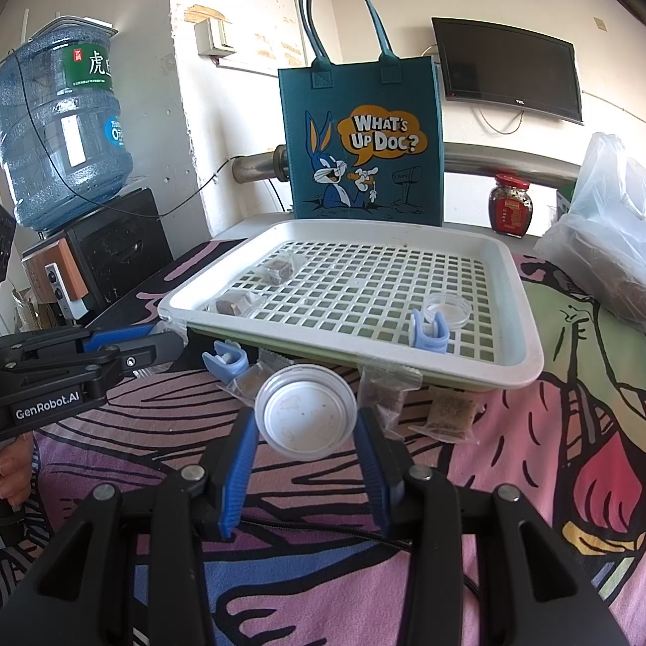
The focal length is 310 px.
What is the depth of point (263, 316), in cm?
26.5
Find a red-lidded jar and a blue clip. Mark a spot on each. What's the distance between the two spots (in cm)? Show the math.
Red-lidded jar: at (510, 202), depth ~ 37.9 cm
Blue clip: at (231, 362), depth ~ 22.7 cm
Gap across the image ~ 45.3 cm
Depth gap = 37.9 - 22.7 = 15.2 cm
Straight-line distance = sqrt(gap across the image**2 + depth gap**2) = sqrt(45.3**2 + 15.2**2) = 47.8 cm
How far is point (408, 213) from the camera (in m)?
0.434
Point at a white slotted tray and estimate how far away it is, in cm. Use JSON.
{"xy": [344, 310], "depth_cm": 25.8}
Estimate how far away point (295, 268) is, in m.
0.341
